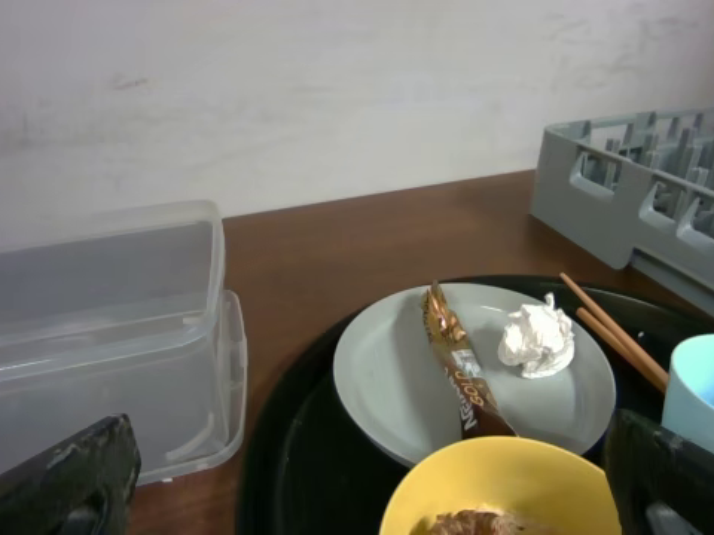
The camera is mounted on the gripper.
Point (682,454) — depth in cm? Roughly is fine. approx. 7 cm
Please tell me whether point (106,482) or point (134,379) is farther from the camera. point (134,379)
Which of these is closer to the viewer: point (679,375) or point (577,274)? point (679,375)
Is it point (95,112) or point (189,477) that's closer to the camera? point (189,477)
